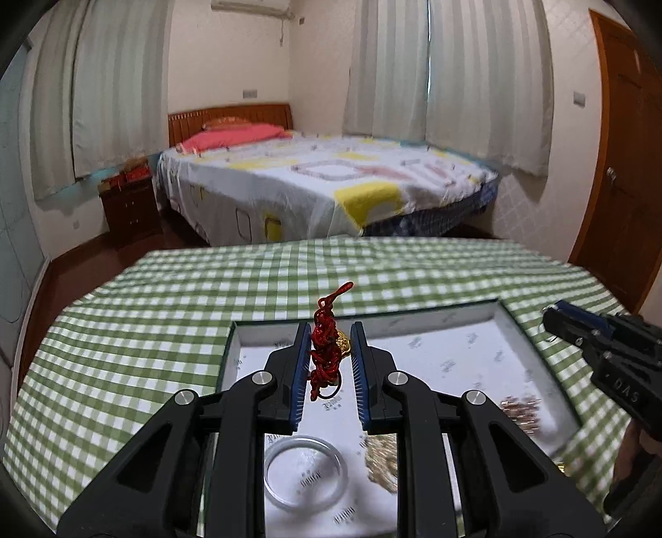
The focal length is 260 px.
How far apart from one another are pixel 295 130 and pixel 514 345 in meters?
2.88

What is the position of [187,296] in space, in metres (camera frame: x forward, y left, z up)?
(0.327, 0.209, -0.042)

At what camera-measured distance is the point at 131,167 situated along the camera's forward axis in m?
1.39

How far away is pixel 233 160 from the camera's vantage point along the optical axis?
0.99m

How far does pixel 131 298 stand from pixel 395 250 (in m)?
0.49

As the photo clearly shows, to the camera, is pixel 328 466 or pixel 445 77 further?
pixel 445 77

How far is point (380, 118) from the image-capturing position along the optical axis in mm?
1718

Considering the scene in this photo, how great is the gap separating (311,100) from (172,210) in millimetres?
1745

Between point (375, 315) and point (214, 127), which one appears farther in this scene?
point (214, 127)

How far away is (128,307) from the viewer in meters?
0.30

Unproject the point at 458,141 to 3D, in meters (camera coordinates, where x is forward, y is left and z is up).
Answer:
(1.397, -0.848, 0.833)

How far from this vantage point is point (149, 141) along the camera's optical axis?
1.53 metres

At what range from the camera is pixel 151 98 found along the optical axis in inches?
53.11

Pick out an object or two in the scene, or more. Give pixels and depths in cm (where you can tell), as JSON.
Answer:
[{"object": "wooden door", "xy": [624, 157]}, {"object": "gold bead bracelet", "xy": [382, 459]}, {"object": "red knotted cord charm", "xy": [325, 352]}, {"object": "nightstand", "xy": [128, 207], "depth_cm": 141.9}, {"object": "pale bangle", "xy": [304, 472]}, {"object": "bed", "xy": [322, 182], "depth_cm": 59.1}]

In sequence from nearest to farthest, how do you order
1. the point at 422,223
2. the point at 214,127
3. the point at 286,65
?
the point at 422,223 < the point at 214,127 < the point at 286,65

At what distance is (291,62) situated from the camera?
2161mm

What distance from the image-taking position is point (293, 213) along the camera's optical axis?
0.60 meters

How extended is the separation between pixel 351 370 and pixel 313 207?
1.268 ft
